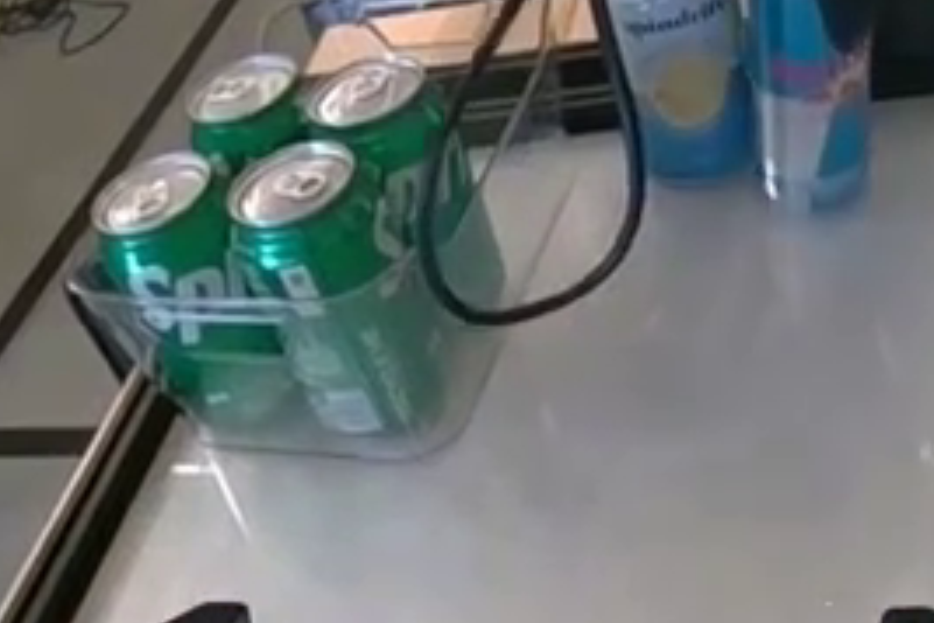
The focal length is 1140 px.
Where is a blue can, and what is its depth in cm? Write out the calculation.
Location: (809, 54)
Opposite edges: (749, 59), (868, 55)
Size in the image = sqrt((868 - 749)^2 + (59 - 55)^2) = 119 px
Actual size ≈ 5.3 cm
Depth = focal length * actual size / size in the image = 1140 * 5.3 / 119 = 50.8 cm
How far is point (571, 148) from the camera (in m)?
0.65
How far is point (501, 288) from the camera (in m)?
0.57
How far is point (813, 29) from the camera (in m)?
0.49
